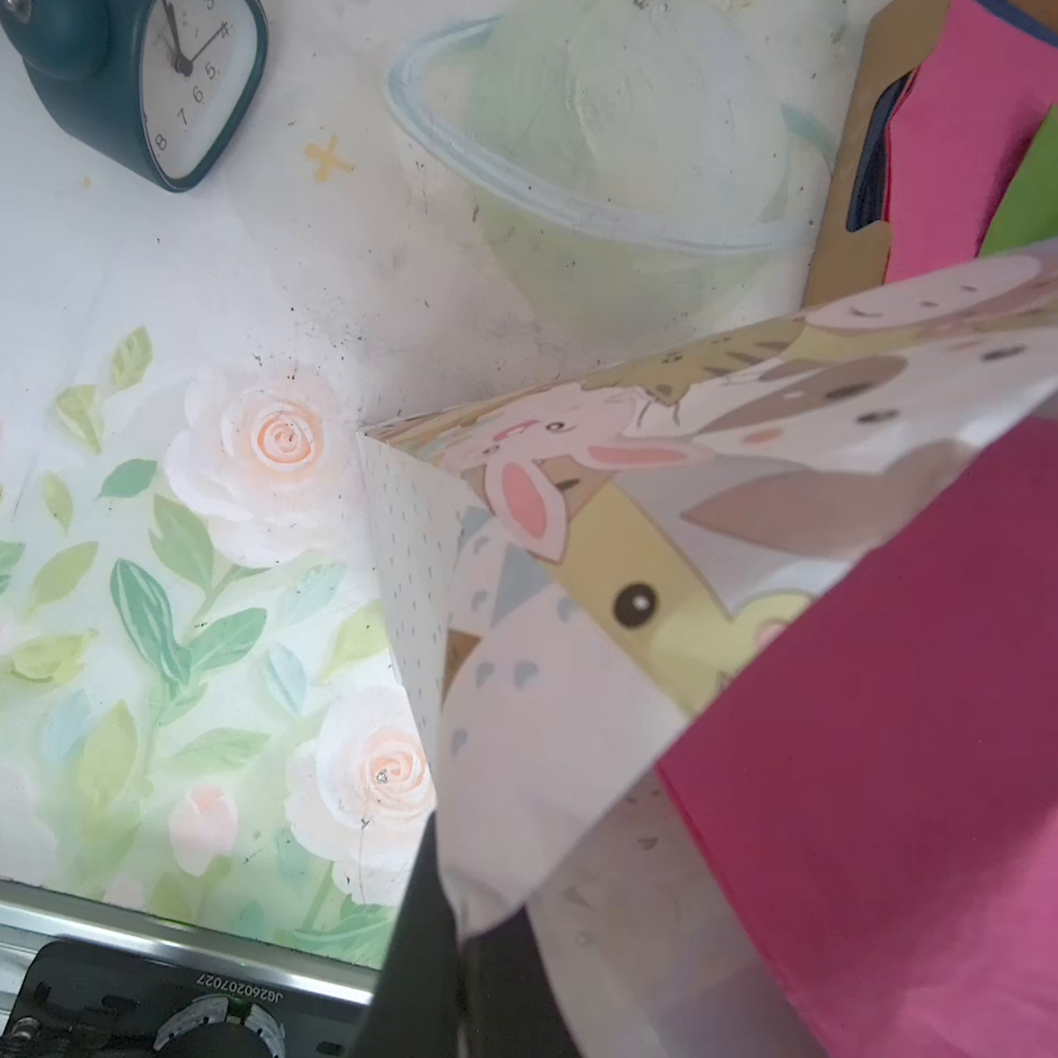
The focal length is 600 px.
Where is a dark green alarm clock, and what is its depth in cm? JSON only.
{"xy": [141, 54], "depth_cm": 21.5}
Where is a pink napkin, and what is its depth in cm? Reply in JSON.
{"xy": [991, 80], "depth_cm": 33.1}
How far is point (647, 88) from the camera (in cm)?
33.7
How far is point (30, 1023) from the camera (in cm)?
28.1
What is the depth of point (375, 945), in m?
0.326
